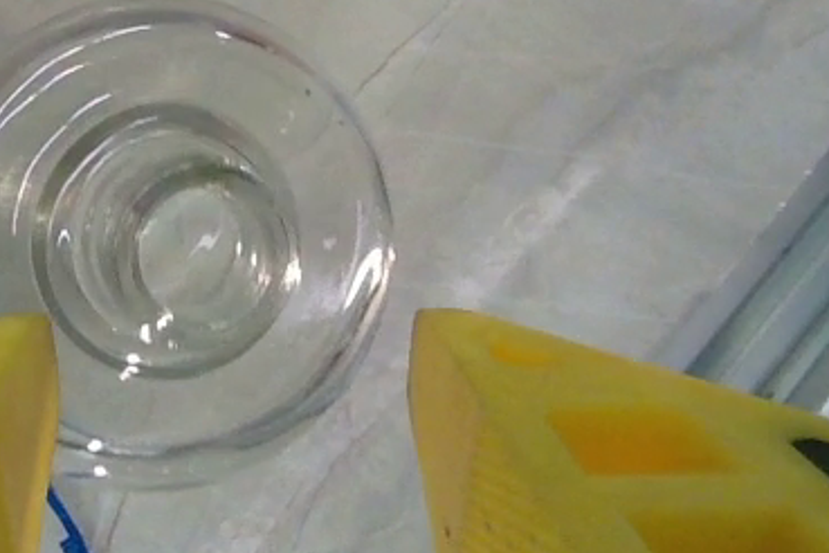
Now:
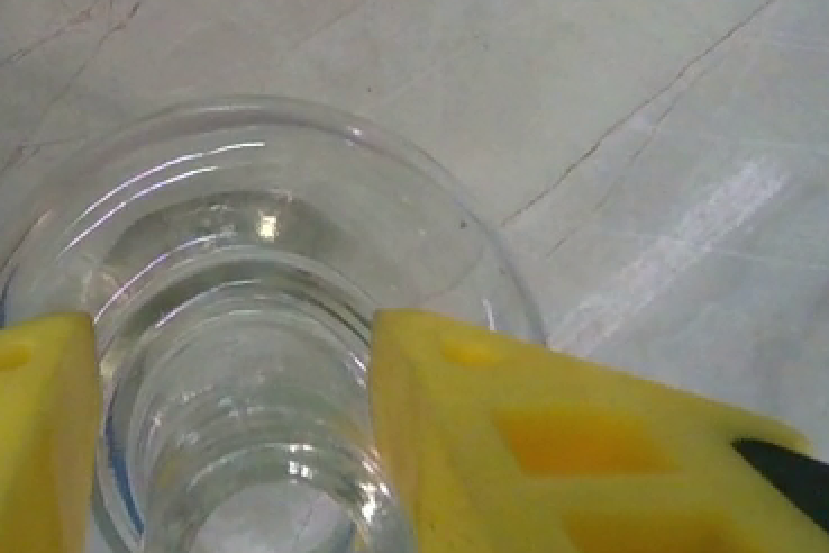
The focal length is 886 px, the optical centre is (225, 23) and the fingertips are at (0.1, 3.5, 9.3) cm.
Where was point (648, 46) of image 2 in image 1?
out of view
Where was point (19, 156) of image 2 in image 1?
out of view
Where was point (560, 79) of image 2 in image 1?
[354, 12]
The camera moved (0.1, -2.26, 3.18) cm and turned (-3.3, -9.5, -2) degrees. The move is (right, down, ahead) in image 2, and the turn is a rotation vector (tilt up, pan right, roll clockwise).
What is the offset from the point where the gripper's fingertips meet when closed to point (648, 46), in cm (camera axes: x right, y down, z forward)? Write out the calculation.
Same point in image 1: out of view, so can't triangulate
Depth ≈ 16.3 cm
Right of the camera = (x − centre x) × depth / focal length = (648 − 225) × 16.3 / 886 = 7.8 cm
Down from the camera = (y − centre y) × depth / focal length = (46 − 23) × 16.3 / 886 = 0.4 cm
Offset = (right, down, depth) − fingertips = (7.8, 0.4, 16.3) − (0.1, 3.5, 9.3) = (7.7, -3.1, 7.0) cm
Between the fingers? no
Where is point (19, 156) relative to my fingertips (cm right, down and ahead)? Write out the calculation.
Same point in image 1: out of view, so can't triangulate
Depth ≈ 16.0 cm
Right of the camera = (x − centre x) × depth / focal length = (19 − 225) × 16.0 / 886 = -3.7 cm
Down from the camera = (y − centre y) × depth / focal length = (156 − 23) × 16.0 / 886 = 2.4 cm
Offset = (right, down, depth) − fingertips = (-3.7, 2.4, 16.0) − (0.1, 3.5, 9.3) = (-3.8, -1.1, 6.7) cm
Between the fingers? no
